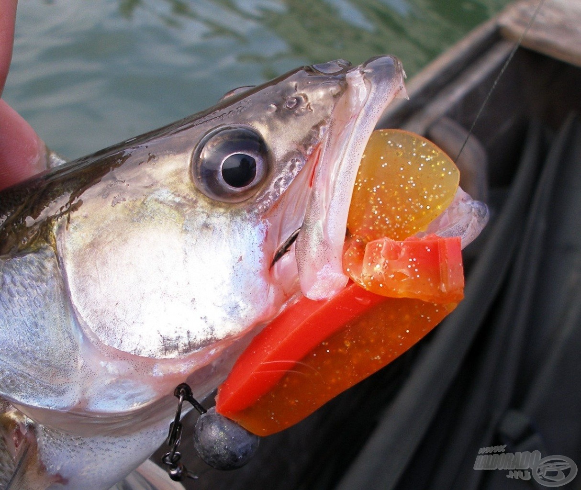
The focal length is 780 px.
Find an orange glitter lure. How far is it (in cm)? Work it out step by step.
Position in the image: (364, 304)
Opposite edges: (260, 434), (451, 162)
Apparent size = √((451 - 260)² + (434 - 162)²) = 332 px
Physical size ≈ 7.0 cm
Depth = focal length × physical size / apparent size = 780 × 7.0 / 332 = 16.4 cm
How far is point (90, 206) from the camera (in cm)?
17.7
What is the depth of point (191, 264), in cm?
16.8
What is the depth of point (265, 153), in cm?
17.1
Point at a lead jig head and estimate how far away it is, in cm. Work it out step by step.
Position in the image: (208, 439)
Opposite edges: (170, 427), (255, 451)
Apparent size = √((255 - 170)² + (451 - 427)²) = 88 px
Physical size ≈ 2.0 cm
Depth = focal length × physical size / apparent size = 780 × 2.0 / 88 = 17.7 cm
